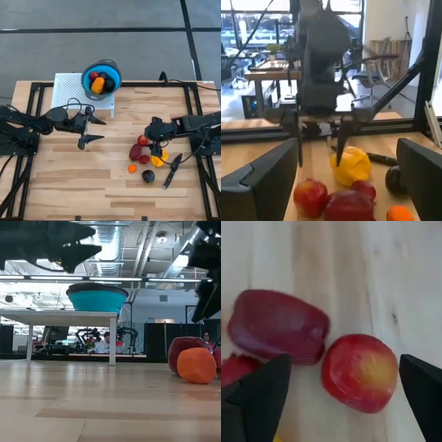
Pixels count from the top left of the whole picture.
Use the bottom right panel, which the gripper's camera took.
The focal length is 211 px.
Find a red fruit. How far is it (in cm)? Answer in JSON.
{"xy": [359, 373], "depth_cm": 14.6}
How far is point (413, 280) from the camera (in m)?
0.225
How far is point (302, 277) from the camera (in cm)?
22.3
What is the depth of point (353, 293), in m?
0.220
